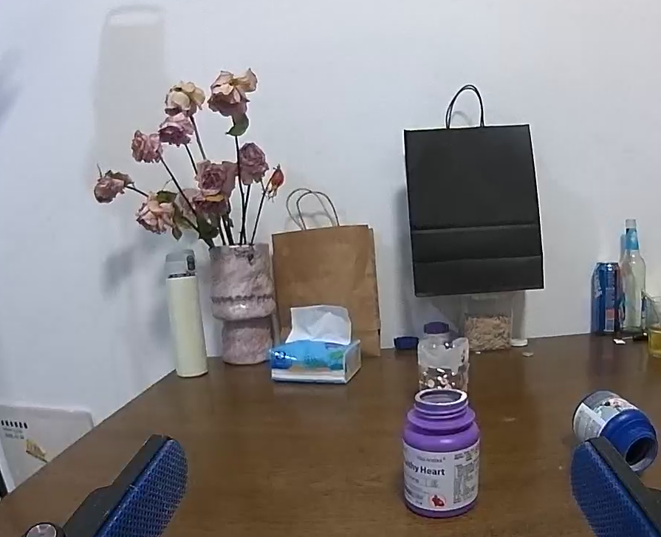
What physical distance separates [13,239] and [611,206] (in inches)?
60.87

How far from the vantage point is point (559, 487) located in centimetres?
33.7

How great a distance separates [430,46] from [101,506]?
1056mm

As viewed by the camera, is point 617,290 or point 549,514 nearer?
point 549,514

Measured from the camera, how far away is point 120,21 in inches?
39.22

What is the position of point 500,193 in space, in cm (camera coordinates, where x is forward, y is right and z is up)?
(81.1, 31.7, 14.5)

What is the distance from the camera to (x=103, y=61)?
100.5 cm

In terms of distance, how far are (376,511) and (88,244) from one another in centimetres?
97.9

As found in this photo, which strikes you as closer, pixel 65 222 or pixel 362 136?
pixel 362 136

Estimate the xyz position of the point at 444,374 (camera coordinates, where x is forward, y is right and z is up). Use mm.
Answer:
(549, 143, -132)

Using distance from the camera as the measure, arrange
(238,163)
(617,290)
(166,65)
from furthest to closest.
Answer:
(166,65) > (617,290) > (238,163)

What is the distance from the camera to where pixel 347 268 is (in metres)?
0.913

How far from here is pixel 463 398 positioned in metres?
0.334

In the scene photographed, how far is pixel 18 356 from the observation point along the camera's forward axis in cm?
106.8

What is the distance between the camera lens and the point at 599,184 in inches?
35.96

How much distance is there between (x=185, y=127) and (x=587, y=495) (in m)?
0.793

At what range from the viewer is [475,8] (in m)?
0.919

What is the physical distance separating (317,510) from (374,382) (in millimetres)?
374

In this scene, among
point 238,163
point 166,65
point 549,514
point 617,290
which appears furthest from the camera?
point 166,65

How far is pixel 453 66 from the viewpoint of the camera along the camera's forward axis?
93.1 cm

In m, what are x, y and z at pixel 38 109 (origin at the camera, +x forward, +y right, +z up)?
(1.028, -0.825, 0.456)

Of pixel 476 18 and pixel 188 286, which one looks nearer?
pixel 188 286

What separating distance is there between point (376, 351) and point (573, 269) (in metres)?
0.490
